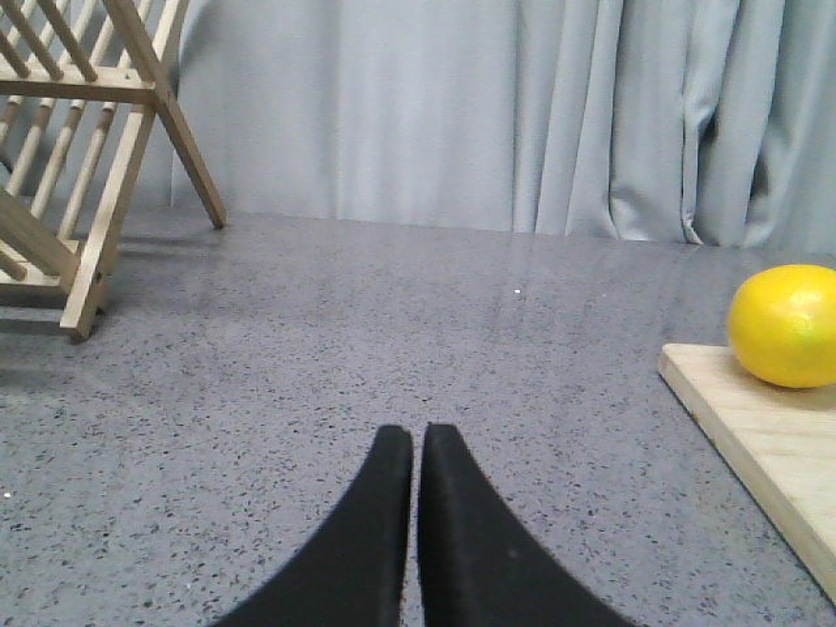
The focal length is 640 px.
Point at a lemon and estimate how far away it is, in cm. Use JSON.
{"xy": [781, 314], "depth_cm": 31.7}
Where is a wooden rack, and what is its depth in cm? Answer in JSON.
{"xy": [65, 68], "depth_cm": 44.0}
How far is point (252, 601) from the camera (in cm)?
6.4
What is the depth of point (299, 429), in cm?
31.1
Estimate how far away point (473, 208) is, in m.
0.704
